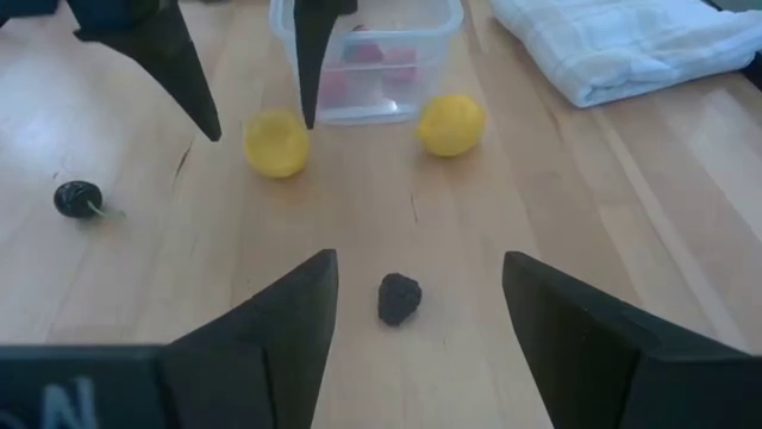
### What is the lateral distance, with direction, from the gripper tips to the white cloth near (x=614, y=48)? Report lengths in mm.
175 right

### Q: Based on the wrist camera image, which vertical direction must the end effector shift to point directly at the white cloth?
up

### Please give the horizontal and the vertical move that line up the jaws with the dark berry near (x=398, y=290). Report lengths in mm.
2 left / 56 down

